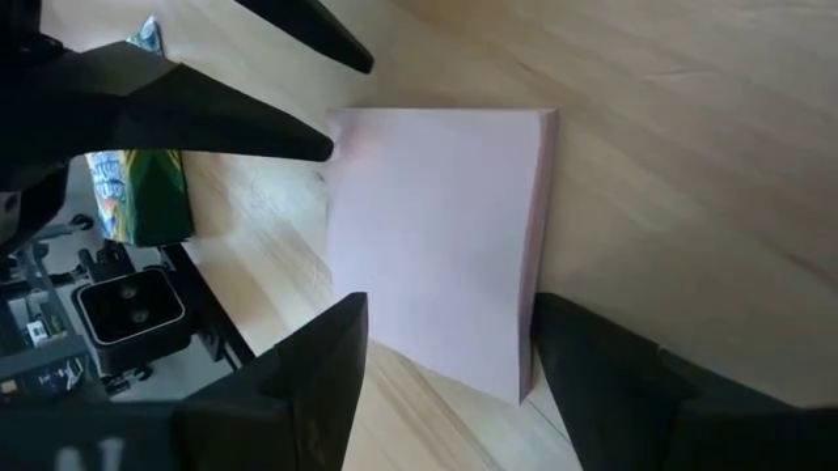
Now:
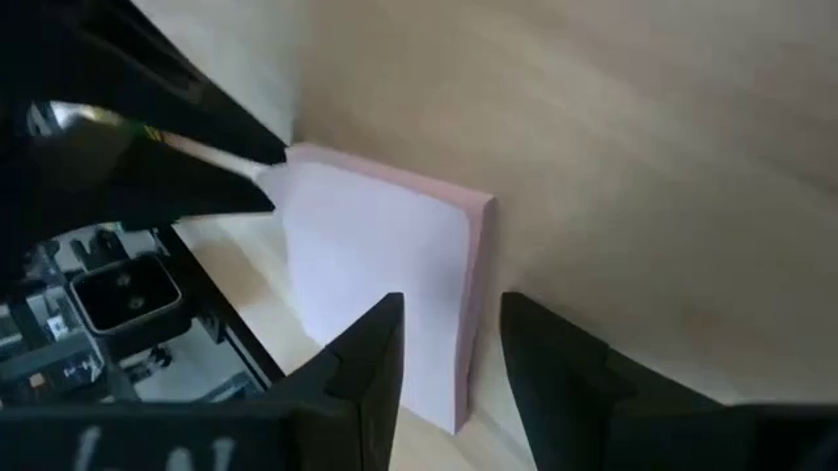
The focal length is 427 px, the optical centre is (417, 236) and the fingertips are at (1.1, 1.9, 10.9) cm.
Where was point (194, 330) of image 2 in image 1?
[192, 346]
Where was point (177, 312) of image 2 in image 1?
[180, 327]
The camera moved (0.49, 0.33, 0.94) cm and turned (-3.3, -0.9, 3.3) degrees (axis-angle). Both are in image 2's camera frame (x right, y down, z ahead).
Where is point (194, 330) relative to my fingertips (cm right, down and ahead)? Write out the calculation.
Same point in image 1: (192, 346)
Lens distortion: small
Without the rotation = (192, 346) rotated by (3.3, 0.9, -3.3) degrees = (209, 332)
Disparity in x = 209 − 194 = 15 px
Pixels from centre = 209 − 417 = -208 px
Depth = (focal length × move right − pixels from centre × move ahead) / disparity = (427 × 0.49 − (-208) × 0.94) / 15 = (209.23 − (-195.52)) / 15 = 404.75 / 15 = 27.0 cm
Right of the camera = (x − centre x) × depth / focal length = (194 − 417) × 27.0 / 427 = -14.1 cm
Down from the camera = (y − centre y) × depth / focal length = (330 − 236) × 27.0 / 427 = 5.9 cm
Offset = (right, down, depth) − fingertips = (-14.1, 5.9, 27.0) − (1.1, 1.9, 10.9) = (-15.2, 4.0, 16.1) cm
If I closed now, would that point be between the fingertips? no
